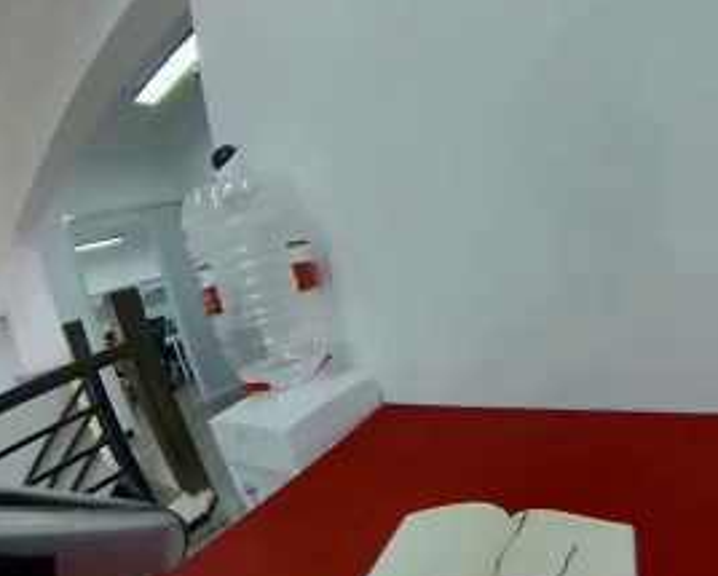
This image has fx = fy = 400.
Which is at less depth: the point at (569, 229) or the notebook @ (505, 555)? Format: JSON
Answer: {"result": "notebook @ (505, 555)"}
